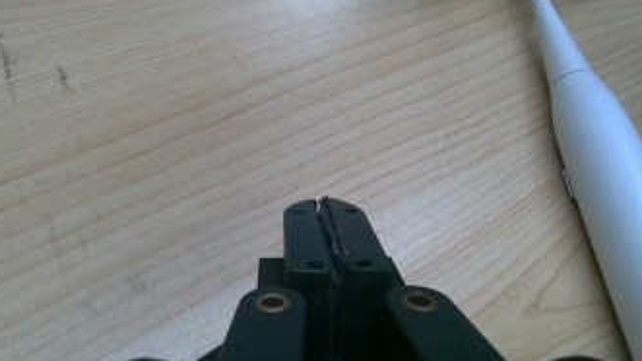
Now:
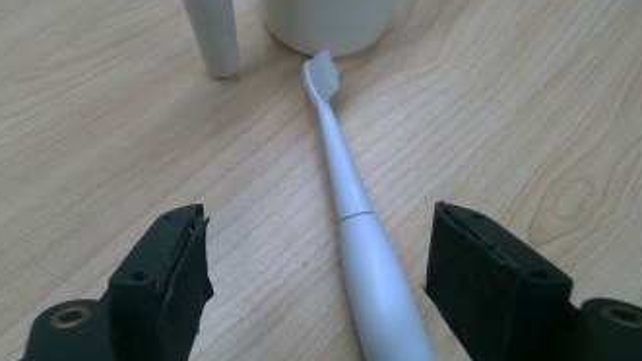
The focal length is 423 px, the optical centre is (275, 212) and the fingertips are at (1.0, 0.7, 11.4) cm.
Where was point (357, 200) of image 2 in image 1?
[575, 58]
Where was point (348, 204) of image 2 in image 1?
[564, 63]
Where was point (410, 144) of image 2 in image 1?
[613, 54]
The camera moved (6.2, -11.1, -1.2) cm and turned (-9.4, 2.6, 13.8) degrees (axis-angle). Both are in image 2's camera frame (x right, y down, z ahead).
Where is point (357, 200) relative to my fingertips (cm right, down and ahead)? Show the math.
Same point in image 1: (575, 58)
Lens distortion: small
Without the rotation = (575, 58) rotated by (9.4, -2.6, -13.8) degrees = (517, -91)
Disparity in y = -91 − 200 = -291 px
Pixels from centre = -91 − 212 = -303 px
Depth = (focal length × move down − pixels from centre × move ahead) ÷ disparity = (423 × (-11.1) − (-303) × (-1.2)) ÷ (-291) = (-4695.3 − 363.6) ÷ (-291) = -5058.9 ÷ (-291) = 17.4 cm
Right of the camera = (x − centre x) × depth ÷ focal length = (357 − 275) × 17.4 ÷ 423 = 3.4 cm
Down from the camera = (y − centre y) × depth ÷ focal length = (200 − 212) × 17.4 ÷ 423 = -0.5 cm
From the fingertips = (right, down, depth) − fingertips = (3.4, -0.5, 17.4) − (1.0, 0.7, 11.4) = (2.4, -1.2, 6.0) cm
If I closed now, would that point be between the fingertips? no
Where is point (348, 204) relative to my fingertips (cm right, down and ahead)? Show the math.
Same point in image 1: (564, 63)
Lens distortion: small
Without the rotation = (564, 63) rotated by (9.4, -2.6, -13.8) degrees = (506, -83)
Disparity in y = -83 − 204 = -287 px
Pixels from centre = -83 − 212 = -295 px
Depth = (focal length × move down − pixels from centre × move ahead) ÷ disparity = (423 × (-11.1) − (-295) × (-1.2)) ÷ (-287) = (-4695.3 − 354) ÷ (-287) = -5049.3 ÷ (-287) = 17.6 cm
Right of the camera = (x − centre x) × depth ÷ focal length = (348 − 275) × 17.6 ÷ 423 = 3.0 cm
Down from the camera = (y − centre y) × depth ÷ focal length = (204 − 212) × 17.6 ÷ 423 = -0.3 cm
From the fingertips = (right, down, depth) − fingertips = (3.0, -0.3, 17.6) − (1.0, 0.7, 11.4) = (2.0, -1.0, 6.2) cm
If I closed now, would that point be between the fingertips? no
